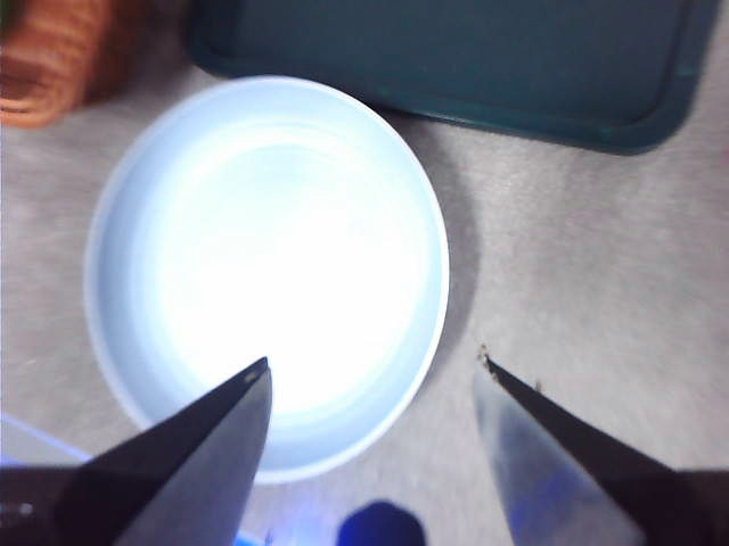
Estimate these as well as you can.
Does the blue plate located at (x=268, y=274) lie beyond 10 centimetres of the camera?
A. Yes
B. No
A

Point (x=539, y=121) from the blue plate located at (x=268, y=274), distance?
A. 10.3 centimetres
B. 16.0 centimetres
B

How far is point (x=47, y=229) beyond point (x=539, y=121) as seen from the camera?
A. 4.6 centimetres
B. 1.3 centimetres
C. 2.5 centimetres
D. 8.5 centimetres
D

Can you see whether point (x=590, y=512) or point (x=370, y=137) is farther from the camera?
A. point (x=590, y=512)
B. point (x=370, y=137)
B

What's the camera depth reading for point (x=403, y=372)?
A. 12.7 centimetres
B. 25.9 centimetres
B

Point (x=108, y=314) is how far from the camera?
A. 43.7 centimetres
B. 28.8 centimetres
B

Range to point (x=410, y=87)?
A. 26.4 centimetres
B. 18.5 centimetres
A

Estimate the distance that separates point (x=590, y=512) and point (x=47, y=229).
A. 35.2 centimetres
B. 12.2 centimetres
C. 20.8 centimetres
A

